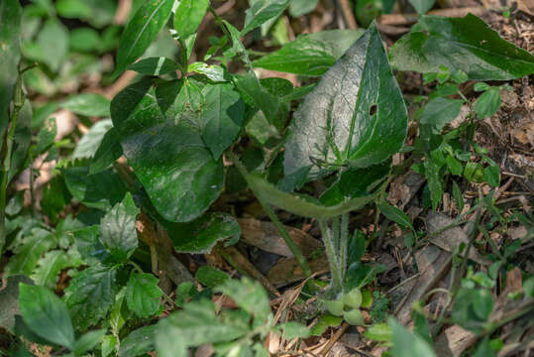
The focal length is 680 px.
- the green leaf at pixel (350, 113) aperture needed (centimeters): 9.8
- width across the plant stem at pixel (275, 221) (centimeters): 0.5
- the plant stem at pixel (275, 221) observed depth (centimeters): 48.6
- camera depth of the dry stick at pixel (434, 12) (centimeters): 62.2
